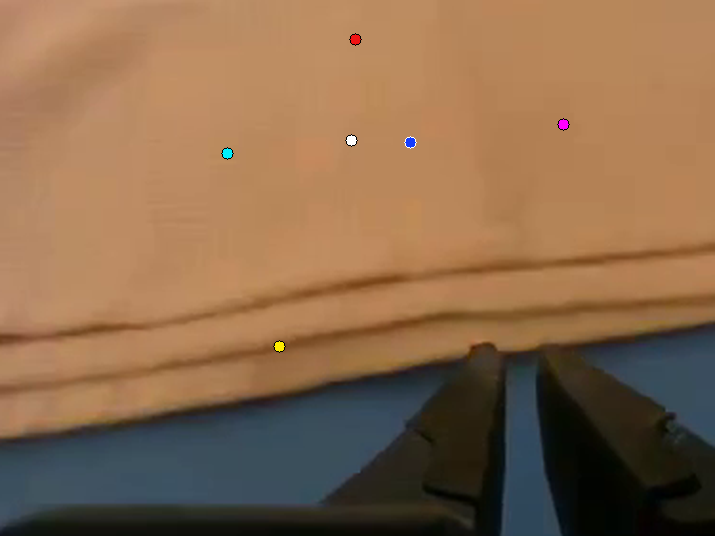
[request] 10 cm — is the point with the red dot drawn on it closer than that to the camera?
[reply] no
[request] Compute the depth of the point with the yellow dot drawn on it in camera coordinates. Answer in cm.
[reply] ~16.0 cm
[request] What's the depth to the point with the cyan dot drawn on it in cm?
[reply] ~18.3 cm
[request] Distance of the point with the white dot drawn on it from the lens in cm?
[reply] ~18.1 cm
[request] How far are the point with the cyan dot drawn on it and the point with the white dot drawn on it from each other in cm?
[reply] ~3.5 cm
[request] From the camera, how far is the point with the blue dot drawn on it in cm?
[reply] ~17.8 cm
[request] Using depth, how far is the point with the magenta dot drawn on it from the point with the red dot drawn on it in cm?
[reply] ~7.2 cm
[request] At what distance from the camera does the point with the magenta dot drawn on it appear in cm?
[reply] ~17.6 cm
